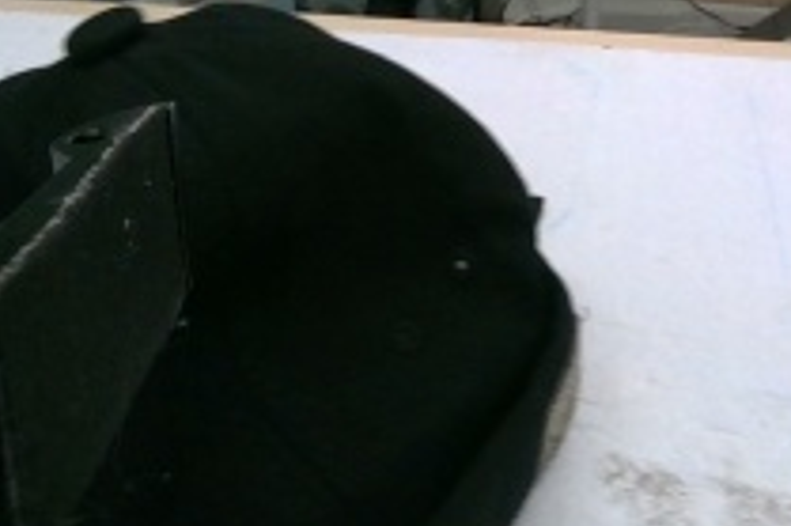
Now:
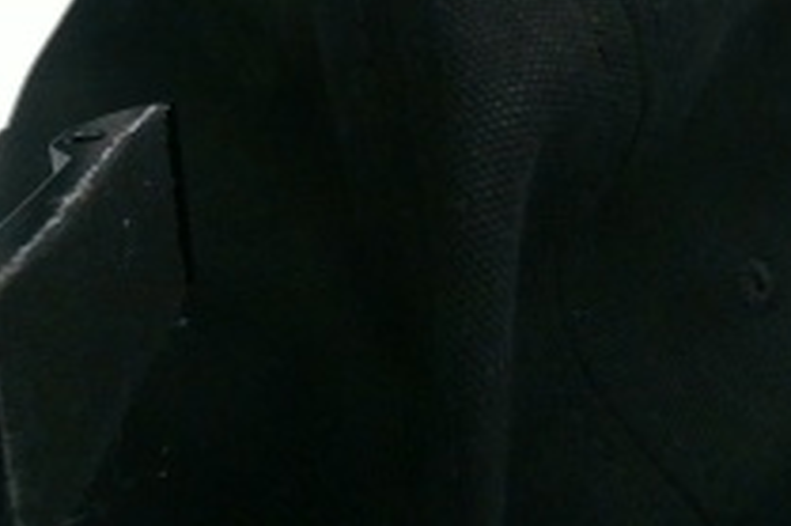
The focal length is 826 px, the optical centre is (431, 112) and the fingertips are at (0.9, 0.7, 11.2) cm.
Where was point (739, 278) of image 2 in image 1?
[392, 333]
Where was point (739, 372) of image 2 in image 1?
[385, 402]
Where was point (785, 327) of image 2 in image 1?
[430, 365]
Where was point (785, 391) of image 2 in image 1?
[422, 413]
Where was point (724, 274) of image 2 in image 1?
[378, 331]
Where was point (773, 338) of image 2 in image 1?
[419, 374]
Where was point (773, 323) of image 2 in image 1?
[421, 363]
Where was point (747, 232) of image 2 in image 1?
[398, 300]
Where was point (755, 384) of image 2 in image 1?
[397, 409]
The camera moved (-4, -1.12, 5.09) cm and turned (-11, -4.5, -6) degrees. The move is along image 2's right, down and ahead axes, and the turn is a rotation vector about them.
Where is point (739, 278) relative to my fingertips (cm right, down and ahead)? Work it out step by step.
Match in image 1: (392, 333)
Lens distortion: small
Corrected for the turn = (392, 333) rotated by (11, 4.5, 6) degrees = (443, 168)
Shift in x = 443 - 739 = -296 px
Pixels from centre = 443 - 431 = 12 px
Depth = (focal length * move right - pixels from centre * move ahead) / shift = (826 * (-4) - 12 * 5.09) / (-296) = (-3304 - 61.08) / (-296) = -3365.08 / (-296) = 11.4 cm
Right of the camera = (x - centre x) * depth / focal length = (739 - 431) * 11.4 / 826 = 4.3 cm
Down from the camera = (y - centre y) * depth / focal length = (278 - 112) * 11.4 / 826 = 2.3 cm
Offset = (right, down, depth) - fingertips = (4.3, 2.3, 11.4) - (0.9, 0.7, 11.2) = (3.4, 1.6, 0.2) cm
Is that point where the fingertips would close? maybe
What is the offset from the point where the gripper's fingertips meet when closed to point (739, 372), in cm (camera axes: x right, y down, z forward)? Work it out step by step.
Match in image 1: (385, 402)
Lens distortion: small
Corrected for the turn = (385, 402) rotated by (11, 4.5, 6) degrees = (430, 230)
Shift in x = 430 - 739 = -309 px
Pixels from centre = 430 - 431 = -1 px
Depth = (focal length * move right - pixels from centre * move ahead) / shift = (826 * (-4) - (-1) * 5.09) / (-309) = (-3304 - (-5.09)) / (-309) = -3298.91 / (-309) = 10.7 cm
Right of the camera = (x - centre x) * depth / focal length = (739 - 431) * 10.7 / 826 = 4.0 cm
Down from the camera = (y - centre y) * depth / focal length = (372 - 112) * 10.7 / 826 = 3.4 cm
Offset = (right, down, depth) - fingertips = (4.0, 3.4, 10.7) - (0.9, 0.7, 11.2) = (3.1, 2.7, -0.5) cm
Is that point where the fingertips would close? no
